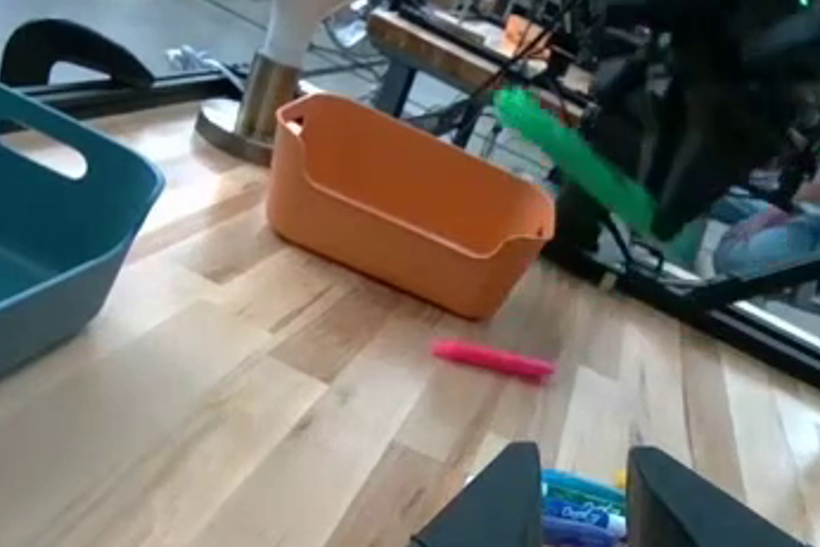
Suppose a hand presses on the camera-view left side of the red marker near (x=465, y=354) and shoves it sideways; will the red marker near (x=465, y=354) go toward the gripper or away from the gripper?
1: away from the gripper
2: toward the gripper
2
If this image were split down the middle into two tiles, which tile would hold the blue marker near (x=565, y=510), right or left?
1: left
2: right
2
Scanning the photo from top to bottom, which of the blue marker near (x=565, y=510) or the red marker near (x=465, y=354) would you reach last?
1: the red marker
2: the blue marker
2
